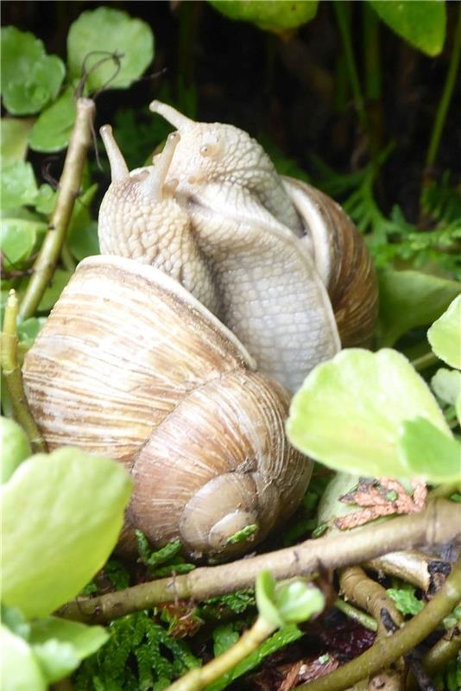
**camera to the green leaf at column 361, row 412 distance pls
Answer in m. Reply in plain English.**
The green leaf at column 361, row 412 appears at a camera distance of 0.131 meters.

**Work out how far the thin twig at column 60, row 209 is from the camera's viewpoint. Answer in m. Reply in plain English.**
The camera sees the thin twig at column 60, row 209 at a depth of 0.202 meters.

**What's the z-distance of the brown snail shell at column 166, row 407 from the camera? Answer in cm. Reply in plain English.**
Seen from the camera, the brown snail shell at column 166, row 407 lies at a depth of 16.7 centimeters.

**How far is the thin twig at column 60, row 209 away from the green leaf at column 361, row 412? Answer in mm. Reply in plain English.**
The distance from the thin twig at column 60, row 209 to the green leaf at column 361, row 412 is 86 millimeters.

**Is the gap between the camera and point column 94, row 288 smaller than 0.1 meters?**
no

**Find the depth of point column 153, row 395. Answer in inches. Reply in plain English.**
Point column 153, row 395 appears at a camera distance of 6.5 inches.

